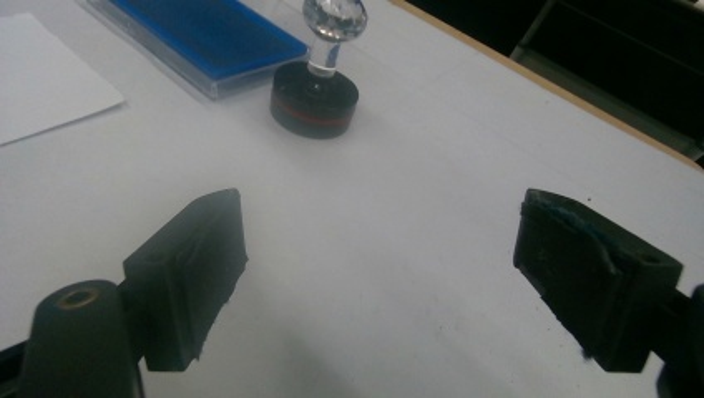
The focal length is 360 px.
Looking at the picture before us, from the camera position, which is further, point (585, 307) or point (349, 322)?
point (349, 322)

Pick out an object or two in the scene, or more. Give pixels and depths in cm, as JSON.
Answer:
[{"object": "round black stamp", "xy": [317, 95], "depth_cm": 21.0}]

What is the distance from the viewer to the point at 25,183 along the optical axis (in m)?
0.148

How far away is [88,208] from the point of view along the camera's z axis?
0.148m

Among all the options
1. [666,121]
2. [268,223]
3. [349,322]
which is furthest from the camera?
[666,121]

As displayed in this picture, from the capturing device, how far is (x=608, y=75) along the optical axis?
141.6cm

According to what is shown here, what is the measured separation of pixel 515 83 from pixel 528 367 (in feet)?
1.008

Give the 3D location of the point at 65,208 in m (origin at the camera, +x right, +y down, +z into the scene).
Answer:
(-0.116, 0.004, 0.145)

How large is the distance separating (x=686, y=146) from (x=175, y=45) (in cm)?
182.4

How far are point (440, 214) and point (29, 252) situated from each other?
18.5cm

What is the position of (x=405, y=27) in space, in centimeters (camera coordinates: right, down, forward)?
(6.1, -19.0, 39.9)

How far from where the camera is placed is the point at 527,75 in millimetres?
461

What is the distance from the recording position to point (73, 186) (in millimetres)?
153

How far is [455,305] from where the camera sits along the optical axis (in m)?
0.168

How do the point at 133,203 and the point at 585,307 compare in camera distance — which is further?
the point at 133,203

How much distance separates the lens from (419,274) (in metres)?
0.174

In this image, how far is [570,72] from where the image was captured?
1.484 m

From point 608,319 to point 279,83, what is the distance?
0.193 metres
